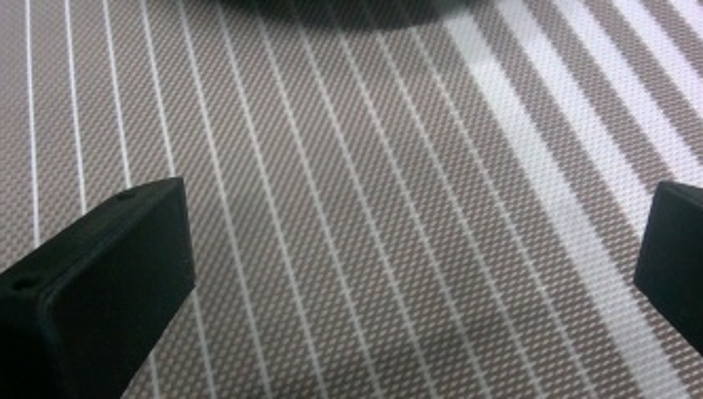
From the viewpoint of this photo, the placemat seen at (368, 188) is 13.7 cm away.
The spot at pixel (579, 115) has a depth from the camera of 14.8 cm.
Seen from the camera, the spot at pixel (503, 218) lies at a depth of 13.4 cm.
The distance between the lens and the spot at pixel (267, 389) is 11.5 cm.
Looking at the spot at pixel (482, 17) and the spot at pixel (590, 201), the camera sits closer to the spot at pixel (590, 201).
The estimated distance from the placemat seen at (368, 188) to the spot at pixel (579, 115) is 7.6 cm.
